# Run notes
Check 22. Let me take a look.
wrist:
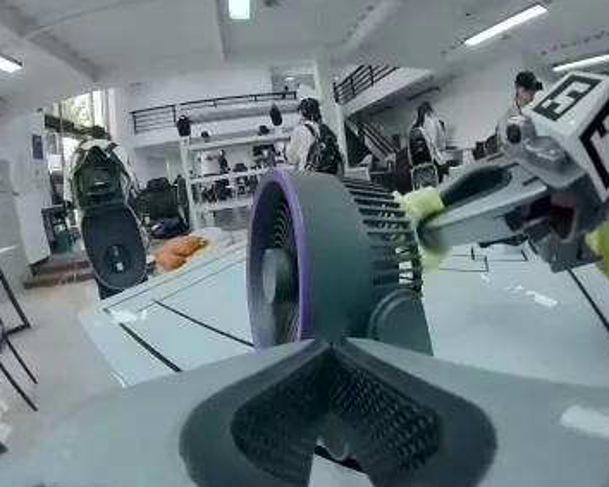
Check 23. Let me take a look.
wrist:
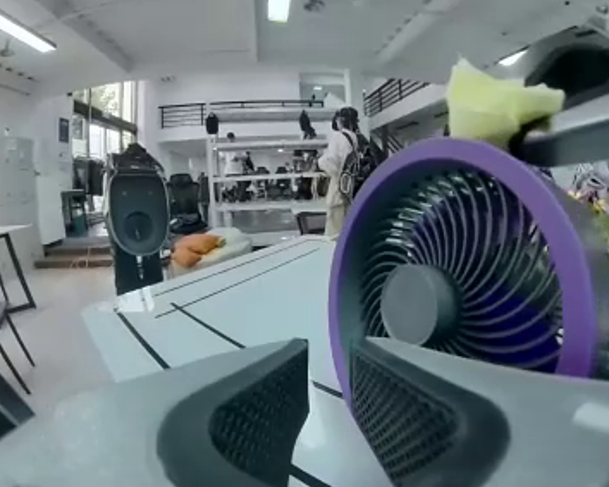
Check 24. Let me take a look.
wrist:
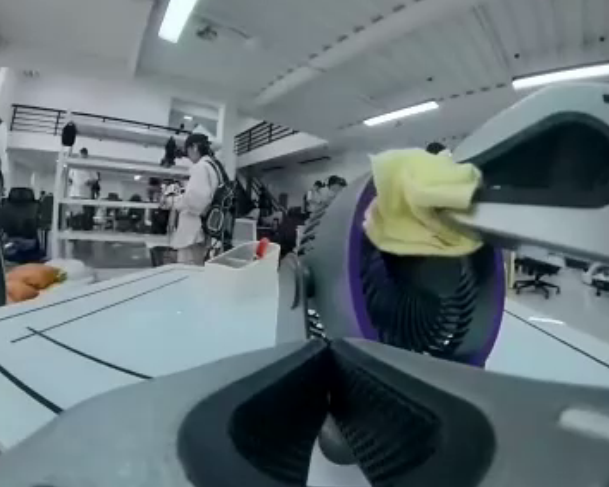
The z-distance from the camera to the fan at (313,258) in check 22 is 0.11 m.
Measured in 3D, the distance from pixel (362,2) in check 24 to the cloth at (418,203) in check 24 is 2.71 m.
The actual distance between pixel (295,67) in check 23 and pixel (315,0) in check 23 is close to 1.73 m.
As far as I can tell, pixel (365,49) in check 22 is 3.38 m from the camera.
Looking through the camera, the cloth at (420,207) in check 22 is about 0.20 m away.
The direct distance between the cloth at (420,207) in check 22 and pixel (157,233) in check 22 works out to 3.51 m.
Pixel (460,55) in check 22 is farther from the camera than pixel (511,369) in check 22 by 3.10 m.
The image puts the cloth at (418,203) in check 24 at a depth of 0.12 m.
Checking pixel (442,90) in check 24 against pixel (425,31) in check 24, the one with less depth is pixel (425,31) in check 24.
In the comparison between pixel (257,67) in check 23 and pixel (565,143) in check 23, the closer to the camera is pixel (565,143) in check 23.
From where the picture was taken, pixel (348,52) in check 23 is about 3.23 m away.
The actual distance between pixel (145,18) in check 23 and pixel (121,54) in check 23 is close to 0.96 m.
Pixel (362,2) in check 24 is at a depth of 1.72 m.
